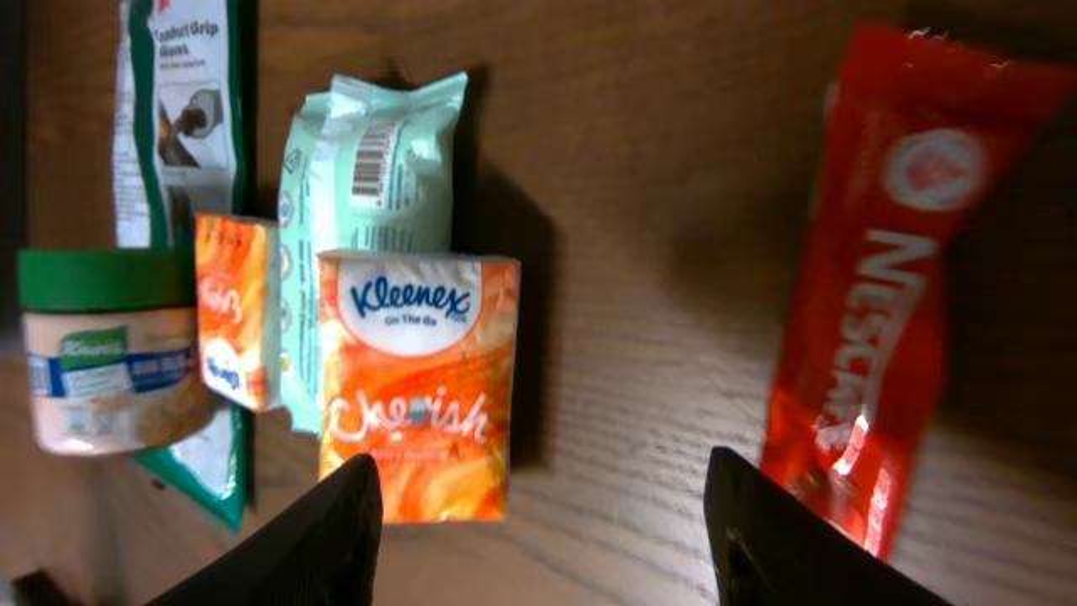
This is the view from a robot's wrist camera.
how long is the thing, the thin orange packet at pixel 416,308
1: 1.4 inches 2: 2.7 inches 3: 0.3 inches 4: 0.7 inches
Answer: 2
How wide is the thin orange packet at pixel 416,308 where the fingers would close on it?
1: 1.9 inches 2: 3.4 inches
Answer: 1
Identify the one closer to the camera: the red packet at pixel 944,108 or the thin orange packet at pixel 416,308.
1: the thin orange packet 2: the red packet
Answer: 2
distance from camera to the blue-green packet at pixel 364,201?
1: 3.2 inches 2: 1.5 inches 3: 6.7 inches 4: 14.0 inches
Answer: 3
